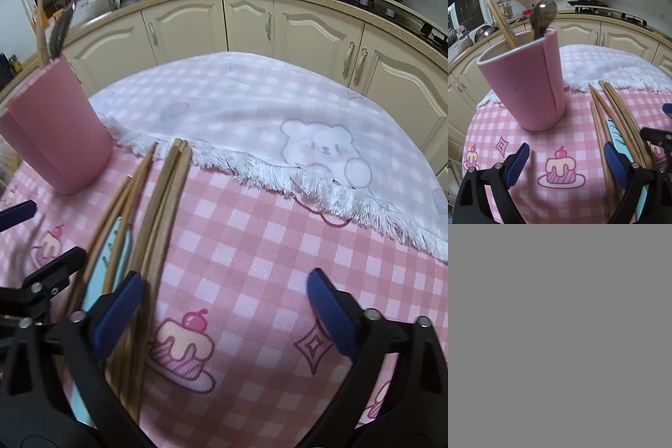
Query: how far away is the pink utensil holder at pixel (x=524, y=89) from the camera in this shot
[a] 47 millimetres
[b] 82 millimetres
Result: [b] 82 millimetres
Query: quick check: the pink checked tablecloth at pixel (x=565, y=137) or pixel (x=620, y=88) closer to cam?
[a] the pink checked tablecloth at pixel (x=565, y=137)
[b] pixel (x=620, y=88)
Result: [a] the pink checked tablecloth at pixel (x=565, y=137)
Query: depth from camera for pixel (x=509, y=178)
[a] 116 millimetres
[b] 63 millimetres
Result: [b] 63 millimetres
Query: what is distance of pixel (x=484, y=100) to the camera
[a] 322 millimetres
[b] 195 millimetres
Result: [b] 195 millimetres
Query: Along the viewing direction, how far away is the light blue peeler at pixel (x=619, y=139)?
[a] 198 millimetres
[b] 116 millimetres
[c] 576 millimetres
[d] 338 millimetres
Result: [b] 116 millimetres
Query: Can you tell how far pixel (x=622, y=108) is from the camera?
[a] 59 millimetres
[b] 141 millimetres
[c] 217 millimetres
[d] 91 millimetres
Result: [b] 141 millimetres
